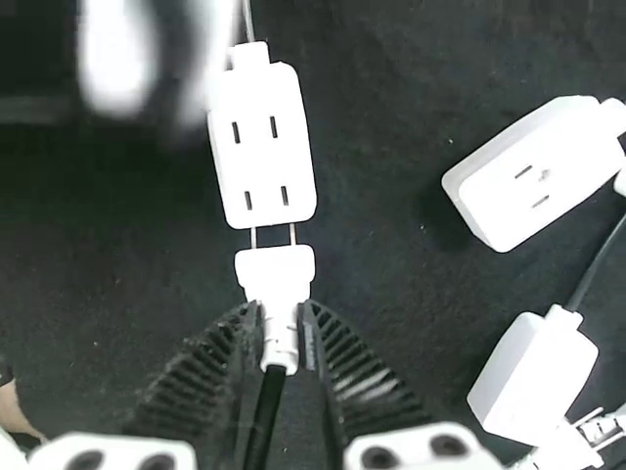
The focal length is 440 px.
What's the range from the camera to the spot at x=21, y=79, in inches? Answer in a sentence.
The z-distance from the camera to the spot at x=21, y=79 is 5.7 in.
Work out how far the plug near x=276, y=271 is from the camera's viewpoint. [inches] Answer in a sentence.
From the lens, the plug near x=276, y=271 is about 5.3 in away.
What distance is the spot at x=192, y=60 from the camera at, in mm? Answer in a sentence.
The camera sees the spot at x=192, y=60 at a depth of 141 mm.
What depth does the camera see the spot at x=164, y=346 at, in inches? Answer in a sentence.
Along the camera's viewing axis, the spot at x=164, y=346 is 7.6 in out.
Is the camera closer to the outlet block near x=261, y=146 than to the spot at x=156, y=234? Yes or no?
yes
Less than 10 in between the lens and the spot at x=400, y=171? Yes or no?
yes
